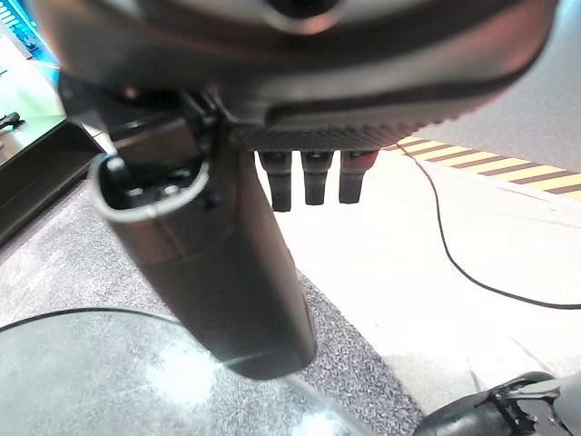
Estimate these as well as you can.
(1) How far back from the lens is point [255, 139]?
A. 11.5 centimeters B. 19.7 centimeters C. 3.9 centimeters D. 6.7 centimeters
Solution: D
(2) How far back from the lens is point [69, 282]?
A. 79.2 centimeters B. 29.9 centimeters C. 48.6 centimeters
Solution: A
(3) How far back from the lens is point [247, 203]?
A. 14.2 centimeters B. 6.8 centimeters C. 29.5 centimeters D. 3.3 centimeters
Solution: B
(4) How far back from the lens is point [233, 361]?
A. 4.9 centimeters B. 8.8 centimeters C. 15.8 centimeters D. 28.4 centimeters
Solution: B
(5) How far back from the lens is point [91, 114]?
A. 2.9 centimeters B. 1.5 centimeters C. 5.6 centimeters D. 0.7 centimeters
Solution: C
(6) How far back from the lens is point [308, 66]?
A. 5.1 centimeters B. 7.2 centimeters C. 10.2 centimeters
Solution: A
